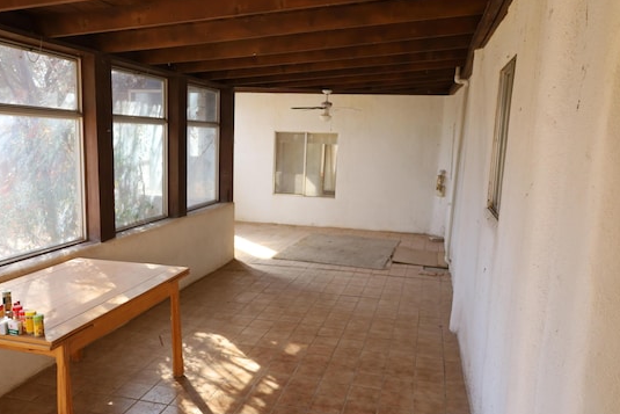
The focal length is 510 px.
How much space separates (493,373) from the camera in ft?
7.96

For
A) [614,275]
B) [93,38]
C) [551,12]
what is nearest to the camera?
[614,275]

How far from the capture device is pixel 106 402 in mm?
3106

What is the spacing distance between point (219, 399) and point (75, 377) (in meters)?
1.06

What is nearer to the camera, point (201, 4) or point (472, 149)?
point (201, 4)

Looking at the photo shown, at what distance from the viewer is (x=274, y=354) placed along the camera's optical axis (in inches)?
154

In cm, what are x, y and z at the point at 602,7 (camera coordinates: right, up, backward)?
(71, 48, -127)

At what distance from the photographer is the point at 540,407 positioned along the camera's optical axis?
1.49 metres

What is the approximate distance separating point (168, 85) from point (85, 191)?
1676mm

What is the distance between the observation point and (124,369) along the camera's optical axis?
11.7ft

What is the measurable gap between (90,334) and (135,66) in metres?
2.91

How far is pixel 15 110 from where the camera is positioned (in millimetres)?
3337

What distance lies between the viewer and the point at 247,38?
4.08 meters

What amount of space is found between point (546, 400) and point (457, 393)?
2.12 metres

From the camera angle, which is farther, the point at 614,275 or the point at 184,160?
the point at 184,160

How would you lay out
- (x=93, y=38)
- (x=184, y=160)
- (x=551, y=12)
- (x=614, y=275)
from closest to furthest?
(x=614, y=275)
(x=551, y=12)
(x=93, y=38)
(x=184, y=160)

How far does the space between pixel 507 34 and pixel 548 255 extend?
5.90 ft

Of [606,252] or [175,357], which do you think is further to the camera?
[175,357]

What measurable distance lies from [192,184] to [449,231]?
362 cm

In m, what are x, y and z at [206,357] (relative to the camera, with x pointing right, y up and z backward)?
(-0.79, -1.15, -3.81)

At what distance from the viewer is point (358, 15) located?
11.4 feet

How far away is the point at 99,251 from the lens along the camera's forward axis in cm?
408

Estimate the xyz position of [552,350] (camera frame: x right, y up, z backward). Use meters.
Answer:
(0.67, -0.40, -1.43)
